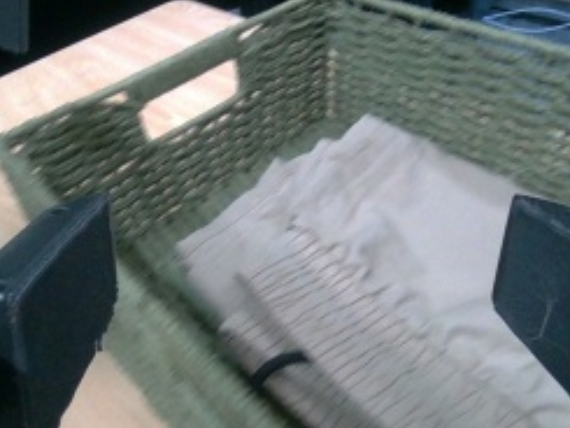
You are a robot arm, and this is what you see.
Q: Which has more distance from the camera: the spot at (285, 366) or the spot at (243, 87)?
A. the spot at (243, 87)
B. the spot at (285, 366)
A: A. the spot at (243, 87)
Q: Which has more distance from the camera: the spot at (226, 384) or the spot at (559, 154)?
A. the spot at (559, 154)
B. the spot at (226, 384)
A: A. the spot at (559, 154)
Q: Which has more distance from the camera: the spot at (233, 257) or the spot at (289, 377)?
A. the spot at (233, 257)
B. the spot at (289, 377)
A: A. the spot at (233, 257)
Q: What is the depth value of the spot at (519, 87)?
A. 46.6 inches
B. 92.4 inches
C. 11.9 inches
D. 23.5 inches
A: C. 11.9 inches
